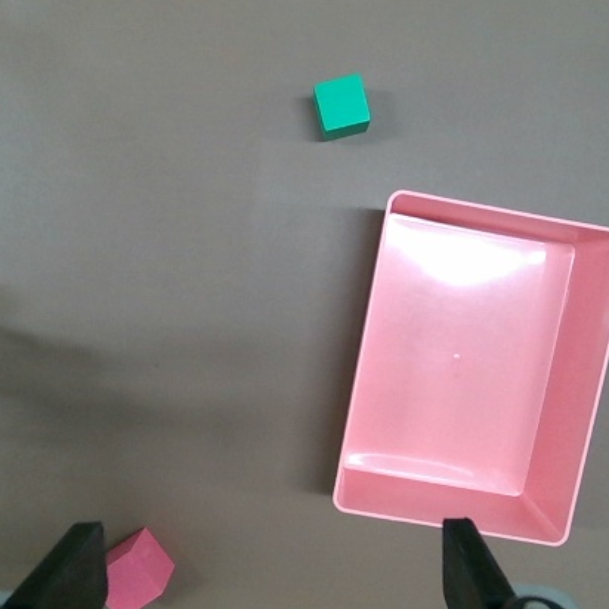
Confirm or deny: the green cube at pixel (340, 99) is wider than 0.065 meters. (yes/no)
no

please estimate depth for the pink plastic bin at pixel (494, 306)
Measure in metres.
0.645

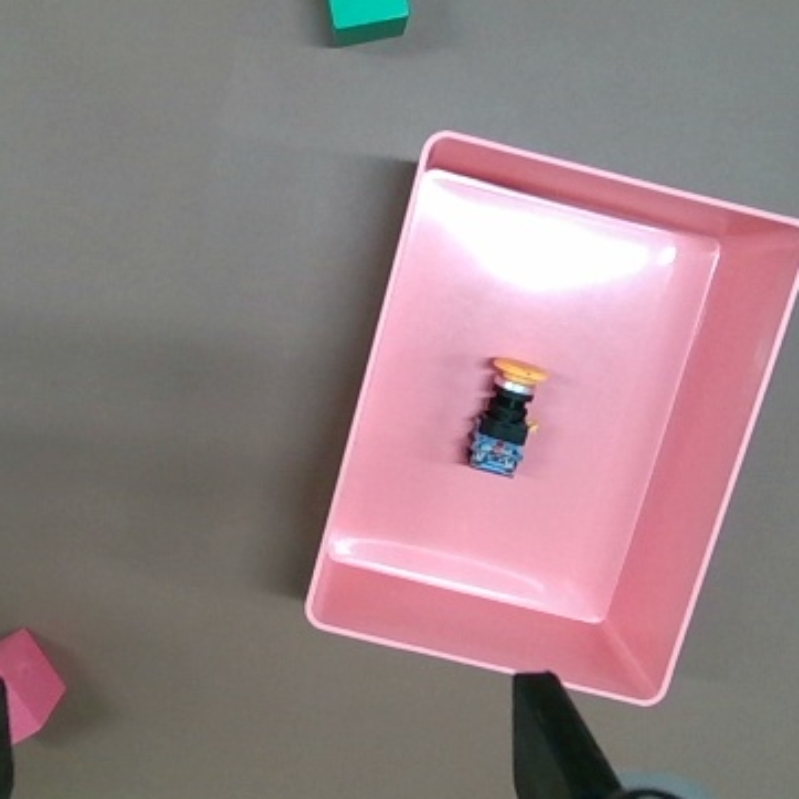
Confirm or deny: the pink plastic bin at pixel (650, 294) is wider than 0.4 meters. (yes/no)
no

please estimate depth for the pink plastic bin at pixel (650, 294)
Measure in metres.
0.607

